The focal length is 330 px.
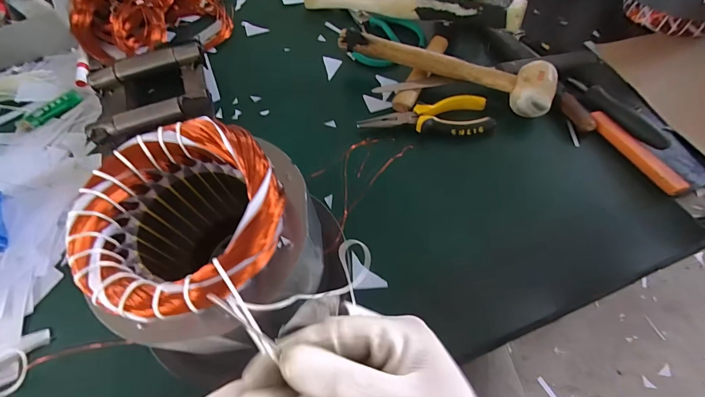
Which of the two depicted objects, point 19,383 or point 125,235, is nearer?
point 125,235

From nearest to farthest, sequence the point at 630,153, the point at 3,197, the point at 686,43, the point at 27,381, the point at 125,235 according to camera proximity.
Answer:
1. the point at 125,235
2. the point at 27,381
3. the point at 630,153
4. the point at 3,197
5. the point at 686,43

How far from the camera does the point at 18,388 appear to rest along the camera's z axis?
0.984 feet

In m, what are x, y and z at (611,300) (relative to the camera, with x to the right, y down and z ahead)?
(0.857, 0.337, 1.108)

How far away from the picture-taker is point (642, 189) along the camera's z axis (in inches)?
13.28

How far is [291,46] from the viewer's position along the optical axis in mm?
508

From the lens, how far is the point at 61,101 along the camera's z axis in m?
0.46

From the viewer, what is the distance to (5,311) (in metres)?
0.33

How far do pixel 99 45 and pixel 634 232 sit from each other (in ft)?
2.48

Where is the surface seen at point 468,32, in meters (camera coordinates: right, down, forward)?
(0.172, -0.245, 0.496)

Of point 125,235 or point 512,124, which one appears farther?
point 512,124

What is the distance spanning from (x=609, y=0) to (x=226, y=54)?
616 mm

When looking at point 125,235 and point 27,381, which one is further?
point 27,381

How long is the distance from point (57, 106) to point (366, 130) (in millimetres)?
431

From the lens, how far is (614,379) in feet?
3.20

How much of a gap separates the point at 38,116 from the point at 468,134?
0.56m

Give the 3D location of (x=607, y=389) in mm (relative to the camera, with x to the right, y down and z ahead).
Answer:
(733, 551, 964)

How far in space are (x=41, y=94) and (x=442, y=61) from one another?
0.57 meters

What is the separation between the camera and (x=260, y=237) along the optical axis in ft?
0.63

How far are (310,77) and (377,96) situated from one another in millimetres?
105

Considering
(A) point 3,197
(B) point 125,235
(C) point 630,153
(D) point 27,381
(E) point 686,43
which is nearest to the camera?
(B) point 125,235

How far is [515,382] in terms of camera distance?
47.4 cm

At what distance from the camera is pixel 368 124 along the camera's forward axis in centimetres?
40.1
